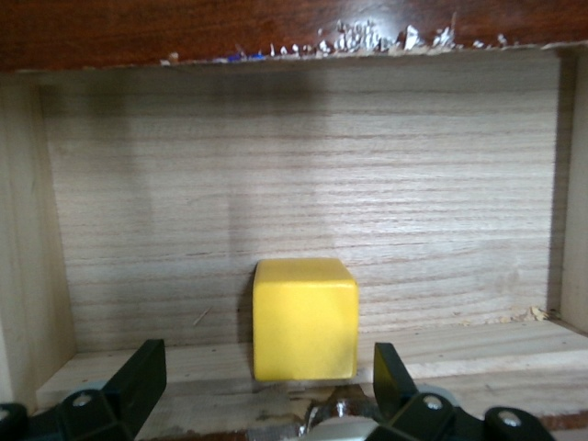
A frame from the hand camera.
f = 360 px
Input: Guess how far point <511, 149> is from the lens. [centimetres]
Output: 22 cm
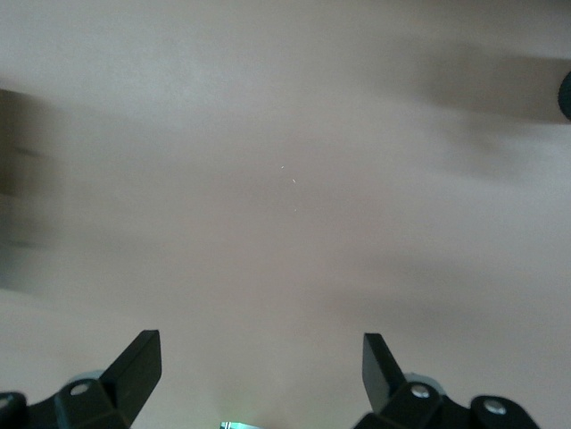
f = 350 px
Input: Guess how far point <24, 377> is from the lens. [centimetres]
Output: 68 cm
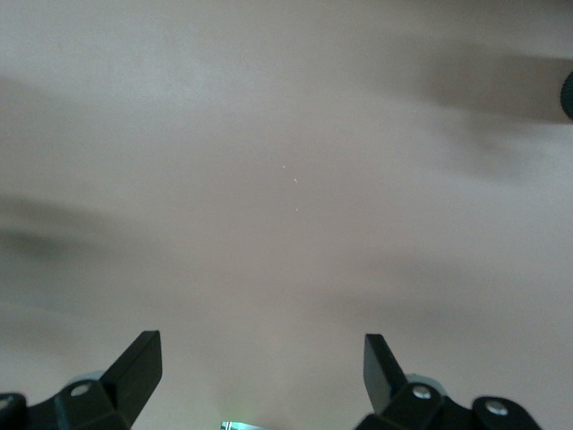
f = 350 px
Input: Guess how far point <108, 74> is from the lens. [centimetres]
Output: 56 cm
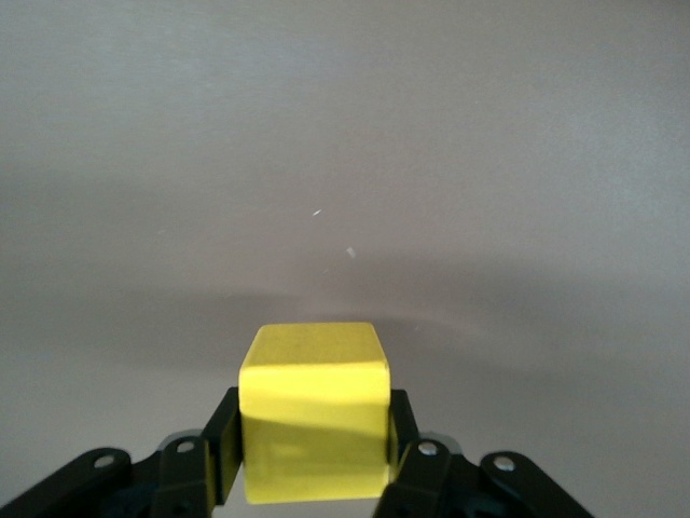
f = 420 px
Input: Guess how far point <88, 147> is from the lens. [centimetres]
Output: 23 cm
